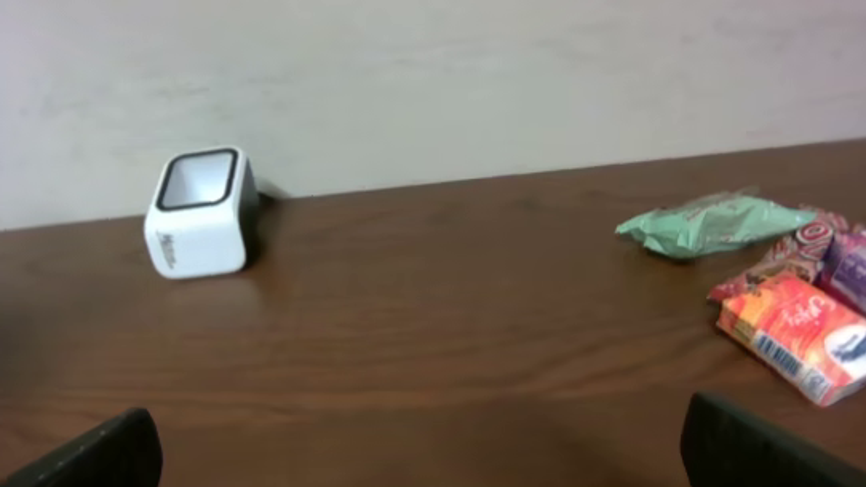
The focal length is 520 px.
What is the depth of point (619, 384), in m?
0.32
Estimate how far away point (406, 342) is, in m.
0.38
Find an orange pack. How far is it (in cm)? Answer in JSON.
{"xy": [815, 340], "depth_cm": 29.2}
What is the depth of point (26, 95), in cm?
56.7
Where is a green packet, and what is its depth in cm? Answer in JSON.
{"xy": [726, 221], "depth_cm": 40.3}
